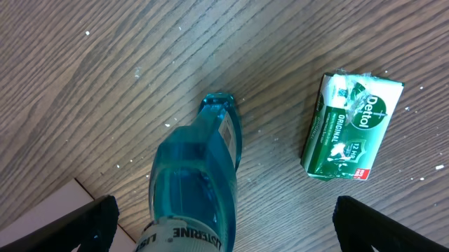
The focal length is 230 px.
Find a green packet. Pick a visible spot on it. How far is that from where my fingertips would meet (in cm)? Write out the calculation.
Where the fingertips would meet: pixel (222, 208), depth ≈ 9.5 cm
Green packet: pixel (358, 100), depth ≈ 17.4 cm
Forward = object depth − fingertip depth = 17.4 − 9.5 = 7.9 cm
Right of the fingertips ≈ 10.5 cm
Down from the fingertips ≈ -5.4 cm
Straight-line distance = √(forward² + right² + down²) = √(7.9² + 10.5² + (-5.4)²) = 14.2 cm
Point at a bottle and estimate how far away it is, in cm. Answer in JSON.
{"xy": [198, 154], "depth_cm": 10.0}
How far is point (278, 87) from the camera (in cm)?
20.5
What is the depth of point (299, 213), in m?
0.242
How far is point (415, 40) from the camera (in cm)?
18.4
